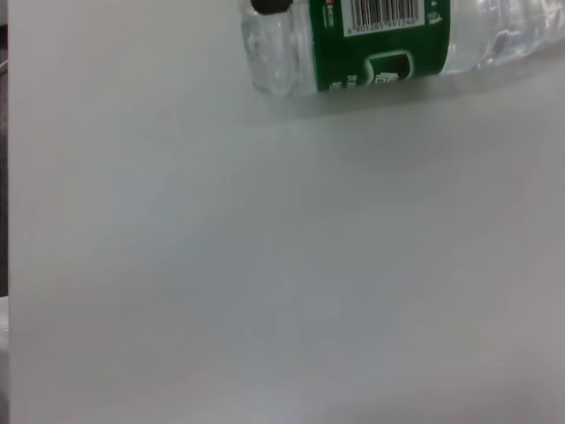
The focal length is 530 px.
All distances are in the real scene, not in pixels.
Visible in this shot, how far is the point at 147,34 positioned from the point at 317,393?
20.1 centimetres

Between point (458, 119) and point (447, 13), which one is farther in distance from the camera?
point (458, 119)

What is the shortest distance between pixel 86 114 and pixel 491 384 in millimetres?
222

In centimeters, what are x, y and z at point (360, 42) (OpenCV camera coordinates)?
(2.9, -6.8, 21.5)

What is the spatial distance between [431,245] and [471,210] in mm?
24

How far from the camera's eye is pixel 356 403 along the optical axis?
209 mm

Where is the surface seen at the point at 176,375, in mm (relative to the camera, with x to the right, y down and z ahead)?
(-46, 66, 220)

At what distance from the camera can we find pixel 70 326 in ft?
0.760

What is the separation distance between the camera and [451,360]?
0.693ft

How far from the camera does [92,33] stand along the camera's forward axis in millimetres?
290

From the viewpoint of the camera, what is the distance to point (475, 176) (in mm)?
238

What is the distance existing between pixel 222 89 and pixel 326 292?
11.6 centimetres

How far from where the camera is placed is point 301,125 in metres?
0.256

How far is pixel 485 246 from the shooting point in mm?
226

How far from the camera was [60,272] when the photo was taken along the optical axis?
0.792ft

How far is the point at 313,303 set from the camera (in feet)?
0.737

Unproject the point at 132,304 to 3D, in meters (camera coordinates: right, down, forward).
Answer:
(-0.067, 0.039, 0.233)

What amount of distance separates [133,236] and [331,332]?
9.9cm

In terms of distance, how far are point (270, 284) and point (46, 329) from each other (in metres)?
0.098
